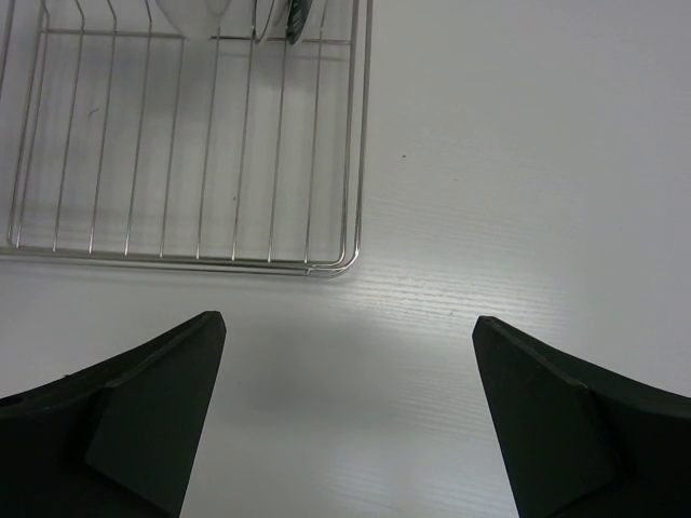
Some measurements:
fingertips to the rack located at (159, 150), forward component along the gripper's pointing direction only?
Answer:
The forward offset of the rack from the gripper's fingertips along the tool axis is 24.4 centimetres.
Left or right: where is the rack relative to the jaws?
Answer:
The rack is positioned to the gripper's left.
